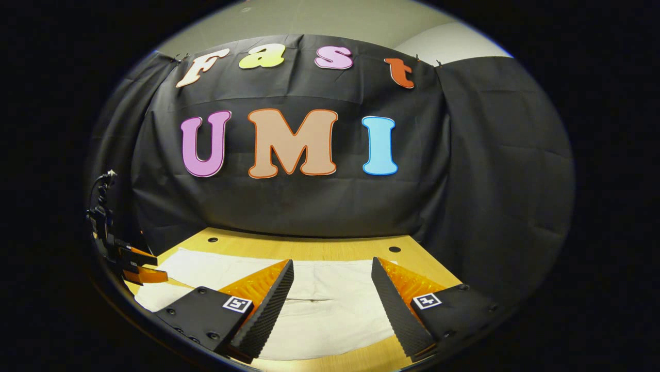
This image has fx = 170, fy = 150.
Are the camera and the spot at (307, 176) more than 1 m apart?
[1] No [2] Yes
[1] No
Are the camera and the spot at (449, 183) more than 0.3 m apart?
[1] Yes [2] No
[1] Yes
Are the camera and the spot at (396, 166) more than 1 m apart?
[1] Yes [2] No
[2] No
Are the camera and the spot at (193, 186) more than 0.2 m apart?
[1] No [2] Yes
[2] Yes
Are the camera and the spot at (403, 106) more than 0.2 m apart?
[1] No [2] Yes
[2] Yes
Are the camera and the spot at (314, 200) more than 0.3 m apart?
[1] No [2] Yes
[2] Yes
